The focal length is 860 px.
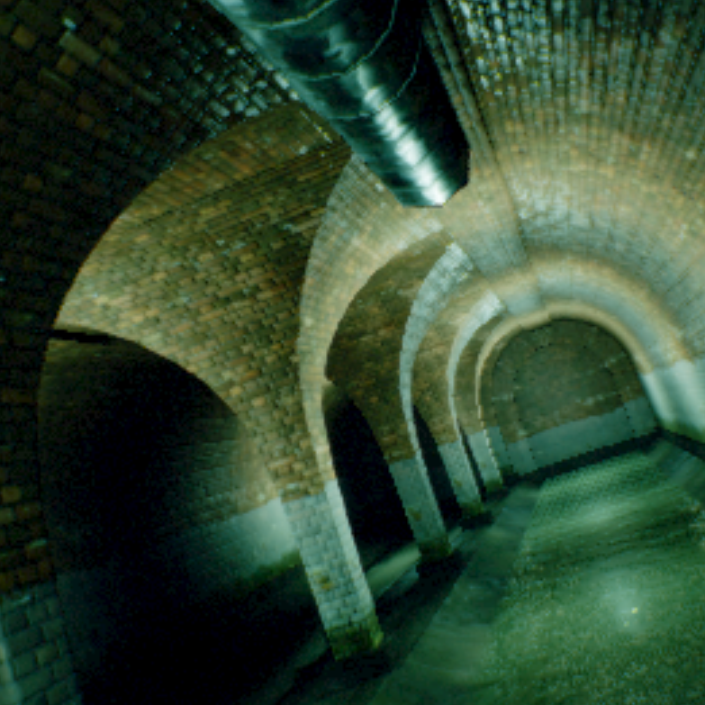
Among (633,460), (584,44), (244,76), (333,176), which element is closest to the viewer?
(244,76)

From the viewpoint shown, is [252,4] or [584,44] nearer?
[252,4]

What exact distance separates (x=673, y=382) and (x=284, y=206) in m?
12.8

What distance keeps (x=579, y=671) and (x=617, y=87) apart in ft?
16.9

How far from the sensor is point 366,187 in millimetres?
7817

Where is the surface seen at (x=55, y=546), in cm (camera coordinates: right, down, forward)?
(-423, 277, 1246)

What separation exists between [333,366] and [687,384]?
697 cm

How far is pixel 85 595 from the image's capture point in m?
12.8

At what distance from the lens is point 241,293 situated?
8103 mm

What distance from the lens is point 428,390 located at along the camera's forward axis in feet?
59.8

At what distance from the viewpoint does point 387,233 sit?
368 inches

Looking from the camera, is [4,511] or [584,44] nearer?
[4,511]

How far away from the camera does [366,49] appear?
3.34 meters

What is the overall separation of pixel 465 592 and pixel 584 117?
678cm

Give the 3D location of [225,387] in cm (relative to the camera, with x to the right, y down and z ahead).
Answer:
(-126, 34, 864)

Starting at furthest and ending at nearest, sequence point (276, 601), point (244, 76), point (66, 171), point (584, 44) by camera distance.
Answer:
1. point (276, 601)
2. point (584, 44)
3. point (244, 76)
4. point (66, 171)

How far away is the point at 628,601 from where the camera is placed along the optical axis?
9.83 meters

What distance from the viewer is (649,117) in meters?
6.69

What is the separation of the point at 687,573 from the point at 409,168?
7.34 meters

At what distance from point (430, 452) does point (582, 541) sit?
45.4 feet

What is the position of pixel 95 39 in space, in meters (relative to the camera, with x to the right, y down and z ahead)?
(-1.16, -1.43, 3.93)

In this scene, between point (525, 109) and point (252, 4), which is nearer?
point (252, 4)

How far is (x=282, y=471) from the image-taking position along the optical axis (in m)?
8.66
